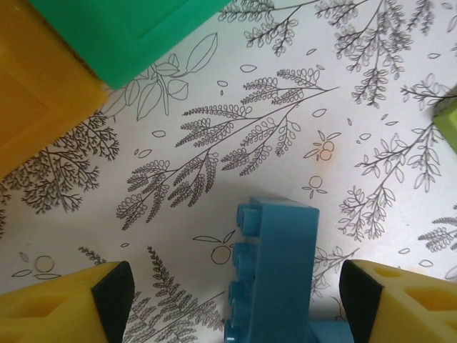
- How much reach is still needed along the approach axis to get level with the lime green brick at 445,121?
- Moving straight along its axis, the tool tip reaches the level of the lime green brick at 445,121 after 5.1 cm.
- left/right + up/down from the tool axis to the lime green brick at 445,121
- The horizontal and vertical correction to target the lime green brick at 445,121 is 9.4 cm to the right and 3.9 cm up.
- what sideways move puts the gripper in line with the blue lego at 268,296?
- To line the gripper up with the blue lego at 268,296, it needs to move 1.0 cm to the right.
